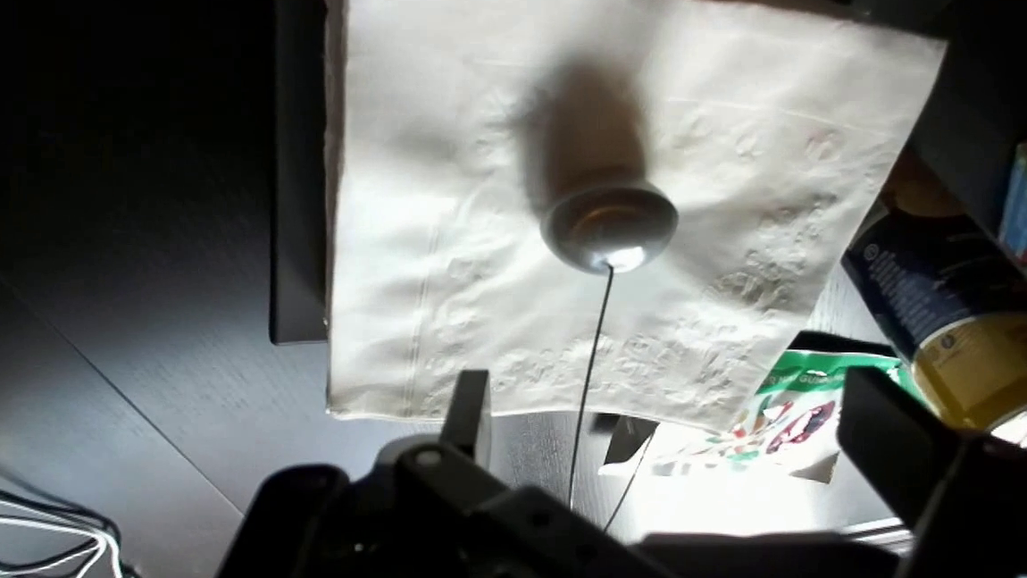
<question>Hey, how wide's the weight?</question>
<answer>2.6 cm</answer>
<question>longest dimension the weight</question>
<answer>4.0 cm</answer>
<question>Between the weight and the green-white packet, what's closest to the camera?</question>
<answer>The weight</answer>
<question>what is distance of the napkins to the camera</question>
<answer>23.5 cm</answer>
